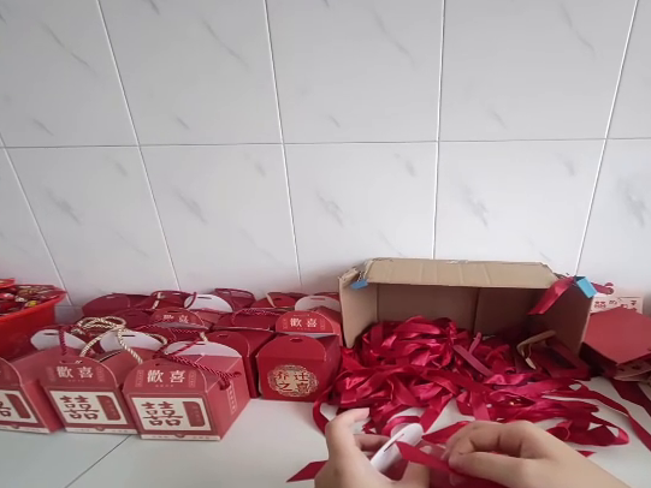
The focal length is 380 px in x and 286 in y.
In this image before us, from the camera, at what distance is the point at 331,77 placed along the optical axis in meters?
0.65

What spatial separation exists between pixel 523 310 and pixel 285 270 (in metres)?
0.46

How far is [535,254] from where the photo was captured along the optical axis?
0.62 meters

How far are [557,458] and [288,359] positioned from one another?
1.186ft

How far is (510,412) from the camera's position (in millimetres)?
408

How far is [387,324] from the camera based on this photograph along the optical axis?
0.65 meters

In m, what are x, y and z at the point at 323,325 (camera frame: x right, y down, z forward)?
(-0.003, 0.162, 0.559)

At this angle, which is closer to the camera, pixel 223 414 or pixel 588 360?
pixel 223 414

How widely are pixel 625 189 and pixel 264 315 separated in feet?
2.10

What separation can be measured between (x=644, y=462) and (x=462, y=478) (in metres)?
0.29

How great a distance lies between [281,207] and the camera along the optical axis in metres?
0.73

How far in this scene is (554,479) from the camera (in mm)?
167

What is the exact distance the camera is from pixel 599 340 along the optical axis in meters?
0.48

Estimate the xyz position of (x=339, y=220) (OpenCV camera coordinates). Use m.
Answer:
(0.028, -0.054, 0.710)

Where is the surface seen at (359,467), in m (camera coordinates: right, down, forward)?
(0.019, 0.190, 0.216)

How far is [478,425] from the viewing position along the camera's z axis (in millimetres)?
238

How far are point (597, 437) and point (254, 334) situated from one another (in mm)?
488

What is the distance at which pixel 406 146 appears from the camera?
2.115 feet

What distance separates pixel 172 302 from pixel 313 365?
0.38 meters
